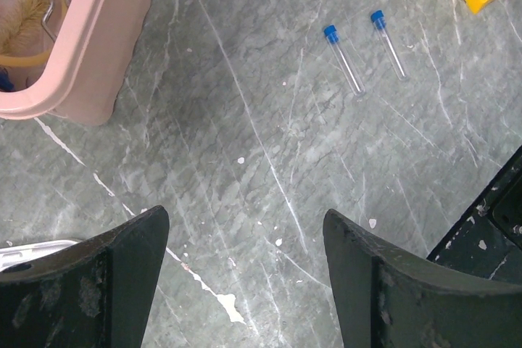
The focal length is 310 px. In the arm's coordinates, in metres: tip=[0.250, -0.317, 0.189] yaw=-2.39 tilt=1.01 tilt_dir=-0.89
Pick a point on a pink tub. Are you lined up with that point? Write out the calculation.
Pink tub: at (104, 32)
Where the gripper would land if lowered vertically: (231, 212)
Offset right in the picture ≈ -0.099 m
Offset up in the picture ≈ 0.127 m
Picture right, in the arm's axes = (cos(yaw), sin(yaw)) = (cos(-2.39), sin(-2.39)) = (-0.731, -0.683)
Picture up, in the arm's axes = (-sin(yaw), cos(yaw)) = (0.683, -0.731)
Move = offset right * picture right + offset up * picture up = -0.099 * (-0.731, -0.683) + 0.127 * (0.683, -0.731) = (0.159, -0.025) m
Goal = tip + move = (0.250, -0.317) + (0.159, -0.025) = (0.409, -0.342) m
Length of the move = sqrt(0.159^2 + (-0.025)^2) = 0.161 m
Lined up (within 0.02 m)? 0.161 >= 0.02, so no
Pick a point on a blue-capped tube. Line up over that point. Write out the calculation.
Blue-capped tube: at (347, 67)
Where the gripper would land if lowered vertically: (231, 212)
Offset right in the picture ≈ 0.127 m
Offset up in the picture ≈ 0.166 m
Picture right, in the arm's axes = (cos(yaw), sin(yaw)) = (cos(-2.39), sin(-2.39)) = (-0.731, -0.683)
Picture up, in the arm's axes = (-sin(yaw), cos(yaw)) = (0.683, -0.731)
Move = offset right * picture right + offset up * picture up = 0.127 * (-0.731, -0.683) + 0.166 * (0.683, -0.731) = (0.021, -0.208) m
Goal = tip + move = (0.250, -0.317) + (0.021, -0.208) = (0.271, -0.525) m
Length of the move = sqrt(0.021^2 + (-0.208)^2) = 0.209 m
Already lined up (within 0.02 m)? 0.209 >= 0.02, so no
